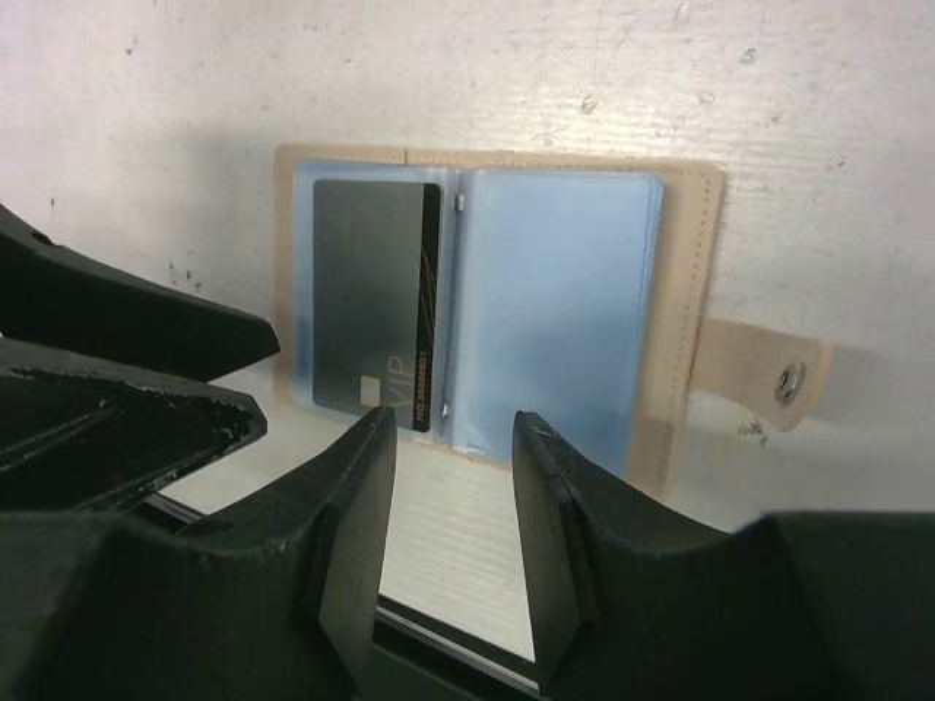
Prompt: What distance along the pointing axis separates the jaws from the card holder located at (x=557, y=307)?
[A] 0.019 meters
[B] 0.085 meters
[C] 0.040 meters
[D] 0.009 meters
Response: C

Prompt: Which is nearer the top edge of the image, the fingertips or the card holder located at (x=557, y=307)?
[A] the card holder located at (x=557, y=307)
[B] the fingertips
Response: A

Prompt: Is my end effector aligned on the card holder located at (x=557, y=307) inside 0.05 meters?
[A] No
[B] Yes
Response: B

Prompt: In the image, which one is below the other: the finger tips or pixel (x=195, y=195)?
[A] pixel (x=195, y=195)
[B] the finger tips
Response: B

